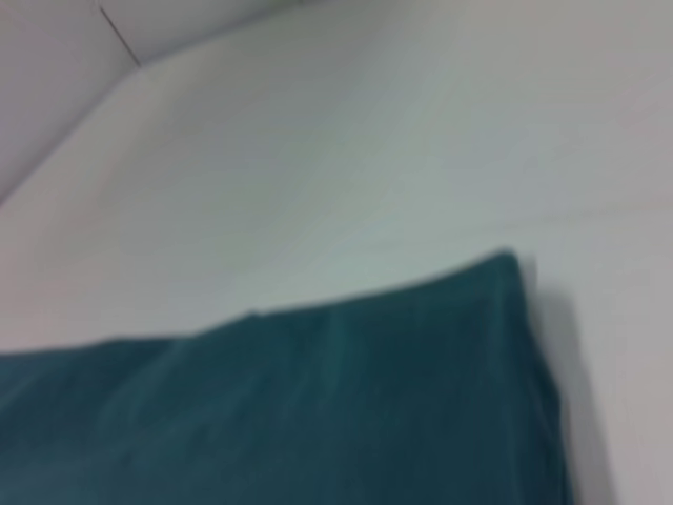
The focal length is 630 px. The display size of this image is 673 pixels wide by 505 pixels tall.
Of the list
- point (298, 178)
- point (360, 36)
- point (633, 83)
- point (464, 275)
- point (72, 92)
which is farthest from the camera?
point (72, 92)

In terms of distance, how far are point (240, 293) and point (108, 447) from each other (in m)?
0.141

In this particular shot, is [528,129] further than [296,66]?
No

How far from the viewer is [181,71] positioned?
107.6 cm

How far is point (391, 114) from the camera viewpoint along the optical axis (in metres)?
0.600

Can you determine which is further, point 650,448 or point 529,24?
point 529,24

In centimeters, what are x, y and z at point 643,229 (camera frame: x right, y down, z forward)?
(16.6, -1.4, 35.6)

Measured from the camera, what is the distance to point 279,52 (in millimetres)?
906

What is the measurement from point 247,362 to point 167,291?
0.158 meters

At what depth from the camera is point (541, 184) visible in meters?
0.424

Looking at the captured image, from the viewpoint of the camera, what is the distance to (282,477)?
33.6 cm

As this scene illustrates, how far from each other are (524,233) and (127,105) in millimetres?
854

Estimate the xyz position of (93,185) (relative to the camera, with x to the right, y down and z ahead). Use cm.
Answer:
(-32.8, -9.1, 84.5)

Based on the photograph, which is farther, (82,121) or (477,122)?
(82,121)

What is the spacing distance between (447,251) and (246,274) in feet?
0.565

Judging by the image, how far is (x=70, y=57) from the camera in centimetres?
108.0

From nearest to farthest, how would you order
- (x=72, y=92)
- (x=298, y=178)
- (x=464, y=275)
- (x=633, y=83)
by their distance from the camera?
(x=464, y=275) < (x=633, y=83) < (x=298, y=178) < (x=72, y=92)

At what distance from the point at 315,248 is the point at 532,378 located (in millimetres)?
221

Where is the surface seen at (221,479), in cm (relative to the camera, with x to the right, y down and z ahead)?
(-6.6, 12.3, 35.1)

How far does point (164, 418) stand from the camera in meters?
0.412

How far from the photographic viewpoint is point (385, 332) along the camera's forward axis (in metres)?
0.379

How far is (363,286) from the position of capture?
16.82 inches

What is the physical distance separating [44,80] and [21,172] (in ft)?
0.519
